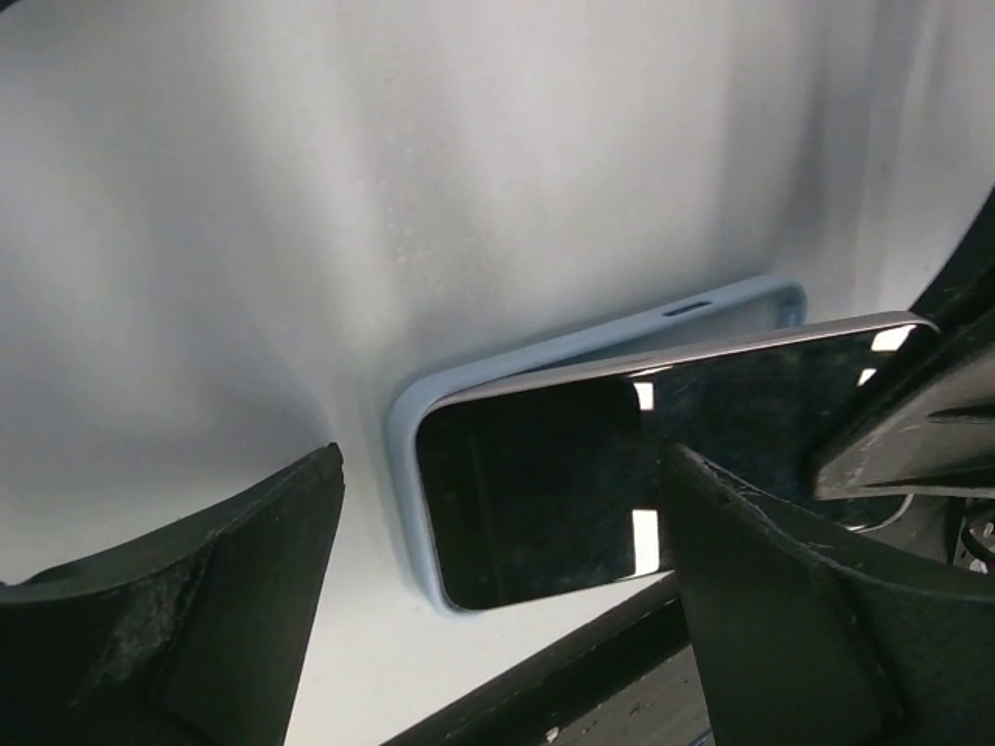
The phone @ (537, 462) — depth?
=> 15.2 cm.
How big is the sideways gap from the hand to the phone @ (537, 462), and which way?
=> 1.1 cm right.
